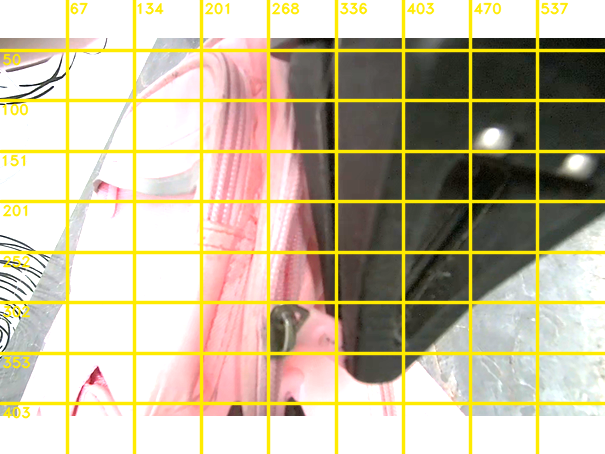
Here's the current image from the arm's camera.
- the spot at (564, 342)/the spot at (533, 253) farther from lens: the spot at (564, 342)
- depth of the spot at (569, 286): 198 mm
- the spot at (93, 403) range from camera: 145 mm
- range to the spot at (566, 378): 179 mm
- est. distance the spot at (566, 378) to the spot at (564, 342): 19 mm
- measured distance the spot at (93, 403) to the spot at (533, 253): 205 mm
